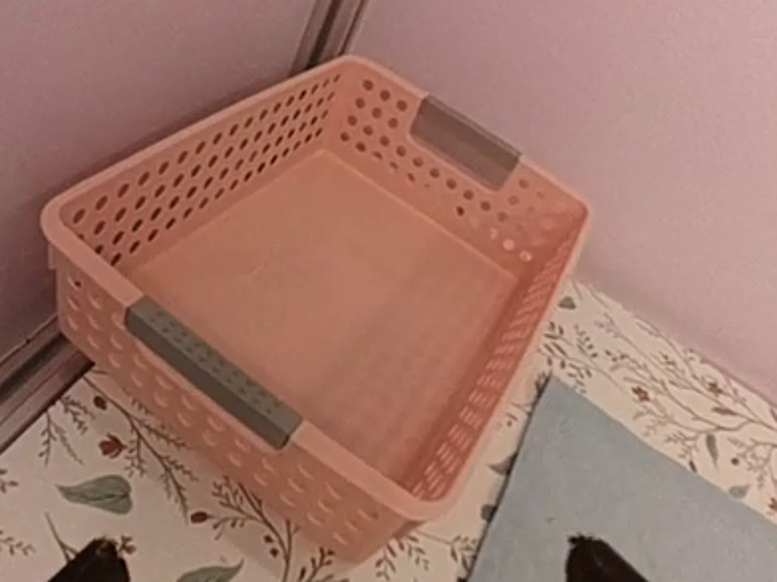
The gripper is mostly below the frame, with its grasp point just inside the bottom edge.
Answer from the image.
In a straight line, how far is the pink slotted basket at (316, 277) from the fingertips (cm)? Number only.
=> 32.5
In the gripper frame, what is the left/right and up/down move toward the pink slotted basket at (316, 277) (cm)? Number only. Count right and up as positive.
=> -1.8, -11.6
